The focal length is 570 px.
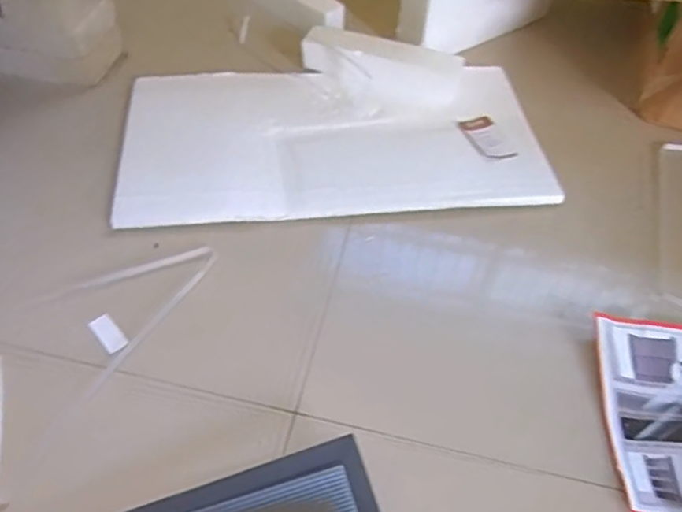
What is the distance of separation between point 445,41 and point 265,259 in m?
0.495

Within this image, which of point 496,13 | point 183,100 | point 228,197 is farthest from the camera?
point 496,13

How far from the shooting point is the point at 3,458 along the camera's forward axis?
1.737 ft

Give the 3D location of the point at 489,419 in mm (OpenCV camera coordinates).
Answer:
(146, 161, 566)

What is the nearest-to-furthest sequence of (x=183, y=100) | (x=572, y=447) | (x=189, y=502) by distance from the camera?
(x=189, y=502)
(x=572, y=447)
(x=183, y=100)

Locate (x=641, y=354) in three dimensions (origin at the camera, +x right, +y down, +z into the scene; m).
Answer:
(0.321, 0.106, 0.612)

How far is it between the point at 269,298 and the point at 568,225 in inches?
15.24

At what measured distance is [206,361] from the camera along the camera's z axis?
59.3cm

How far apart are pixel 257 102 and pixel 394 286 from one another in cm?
36.7

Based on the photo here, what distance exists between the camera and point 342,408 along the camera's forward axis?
0.577 metres

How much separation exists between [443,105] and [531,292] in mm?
319

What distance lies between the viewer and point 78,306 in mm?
630

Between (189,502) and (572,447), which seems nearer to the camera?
(189,502)

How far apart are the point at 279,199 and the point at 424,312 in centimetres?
23.3

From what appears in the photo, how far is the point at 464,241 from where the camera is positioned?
0.714 m

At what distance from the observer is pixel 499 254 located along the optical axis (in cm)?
70.2

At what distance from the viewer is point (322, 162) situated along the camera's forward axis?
0.764 metres

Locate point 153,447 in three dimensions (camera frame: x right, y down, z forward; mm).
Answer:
(-177, 181, 540)

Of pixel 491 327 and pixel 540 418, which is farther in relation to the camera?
pixel 491 327

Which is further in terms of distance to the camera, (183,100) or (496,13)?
(496,13)

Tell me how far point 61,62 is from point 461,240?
61.9cm

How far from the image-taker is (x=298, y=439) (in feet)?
1.814

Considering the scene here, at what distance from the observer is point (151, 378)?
57.9 centimetres
